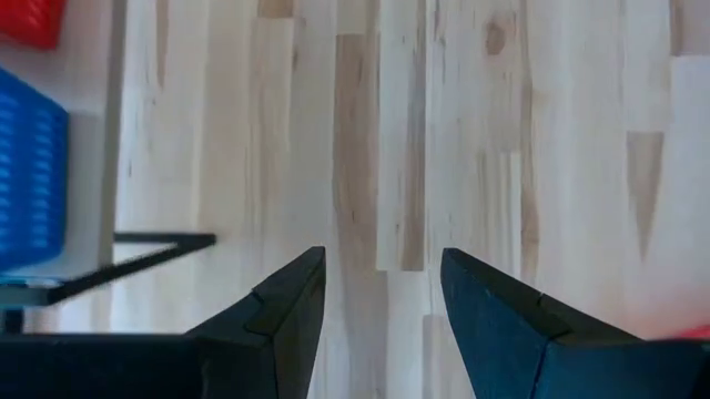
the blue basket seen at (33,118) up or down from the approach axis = up
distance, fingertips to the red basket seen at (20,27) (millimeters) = 240
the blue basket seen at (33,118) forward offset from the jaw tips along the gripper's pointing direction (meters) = 0.10
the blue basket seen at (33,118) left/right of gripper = left
